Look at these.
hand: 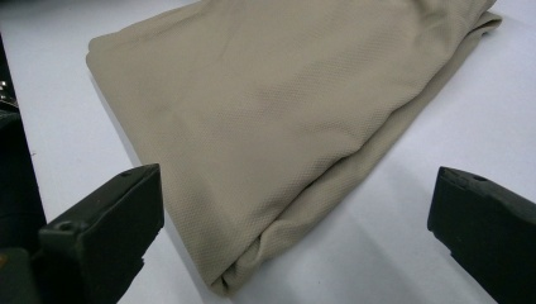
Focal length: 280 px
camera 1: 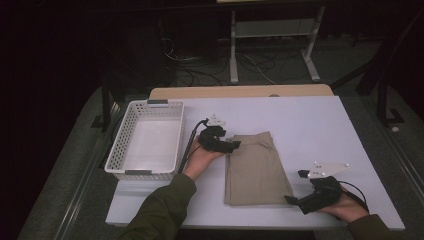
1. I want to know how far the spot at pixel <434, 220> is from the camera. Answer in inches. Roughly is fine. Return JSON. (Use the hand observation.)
{"result_in": 3}
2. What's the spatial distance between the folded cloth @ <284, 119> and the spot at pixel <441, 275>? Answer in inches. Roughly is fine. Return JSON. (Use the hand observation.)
{"result_in": 4}
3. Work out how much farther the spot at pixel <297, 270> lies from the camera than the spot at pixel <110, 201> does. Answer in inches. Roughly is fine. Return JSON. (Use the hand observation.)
{"result_in": 2}
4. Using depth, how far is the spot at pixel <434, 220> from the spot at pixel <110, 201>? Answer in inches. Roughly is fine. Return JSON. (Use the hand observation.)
{"result_in": 4}
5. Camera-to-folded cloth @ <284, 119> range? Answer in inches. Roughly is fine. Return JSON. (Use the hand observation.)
{"result_in": 6}
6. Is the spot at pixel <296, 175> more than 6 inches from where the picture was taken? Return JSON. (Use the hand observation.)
{"result": false}
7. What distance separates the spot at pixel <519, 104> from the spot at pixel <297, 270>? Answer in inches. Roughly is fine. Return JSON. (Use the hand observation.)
{"result_in": 6}
